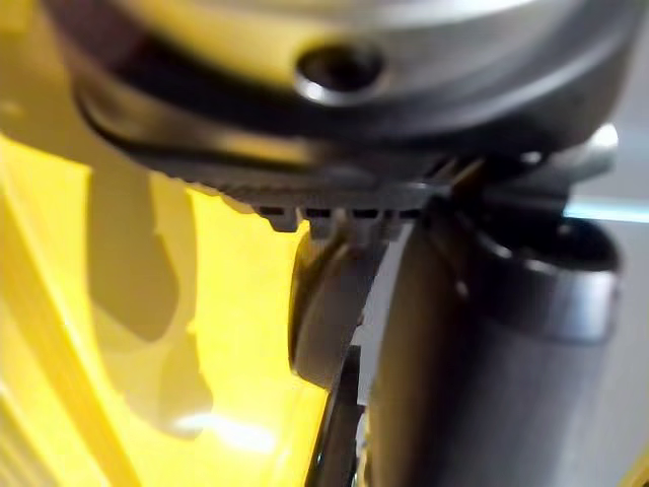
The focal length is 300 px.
Looking at this photo, what's the depth of the surface at (349, 188)?
Answer: about 2.6 in
Looking at this photo, what's the depth of the surface at (109, 251)?
Answer: about 3.2 in
Looking at this photo, what's the depth of the surface at (194, 269)?
Answer: about 4.5 in
Looking at this photo, what's the depth of the surface at (70, 166)?
Answer: about 2.7 in
Looking at this photo, what's the depth of the surface at (83, 363)?
Answer: about 3.2 in
Looking at this photo, what's the depth of the surface at (117, 374)?
Answer: about 3.6 in
I need the actual distance from the surface at (109, 251) to the surface at (349, 188), not the on-screen one.
Answer: about 2.6 in
